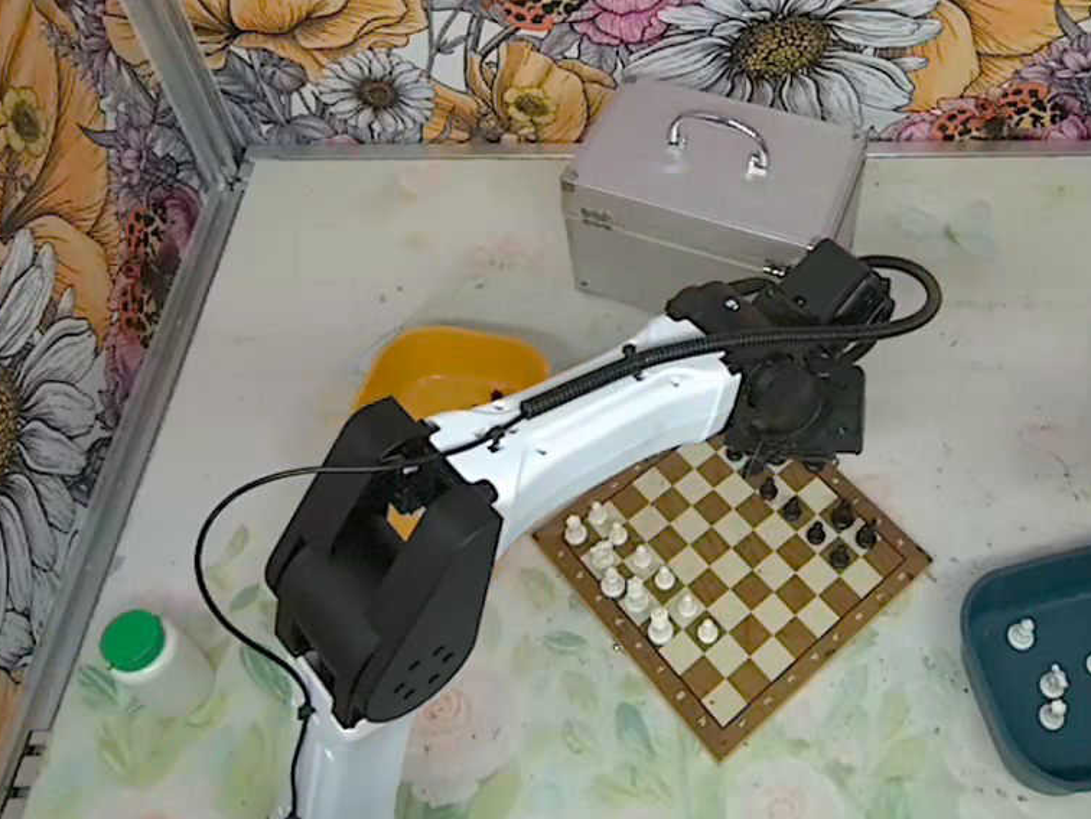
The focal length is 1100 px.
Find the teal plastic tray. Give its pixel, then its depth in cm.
(1088, 672), 86.4 cm
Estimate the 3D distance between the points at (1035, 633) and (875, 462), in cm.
19.8
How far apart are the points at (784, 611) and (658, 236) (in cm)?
34.6
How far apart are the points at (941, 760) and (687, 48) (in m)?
0.729
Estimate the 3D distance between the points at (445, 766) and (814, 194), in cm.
55.4
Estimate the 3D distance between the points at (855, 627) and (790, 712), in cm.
8.4
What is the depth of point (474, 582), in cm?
49.7
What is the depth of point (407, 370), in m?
0.998
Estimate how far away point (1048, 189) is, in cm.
122.7
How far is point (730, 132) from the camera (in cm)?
99.9
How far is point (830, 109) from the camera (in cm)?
125.0
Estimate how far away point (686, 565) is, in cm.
91.7
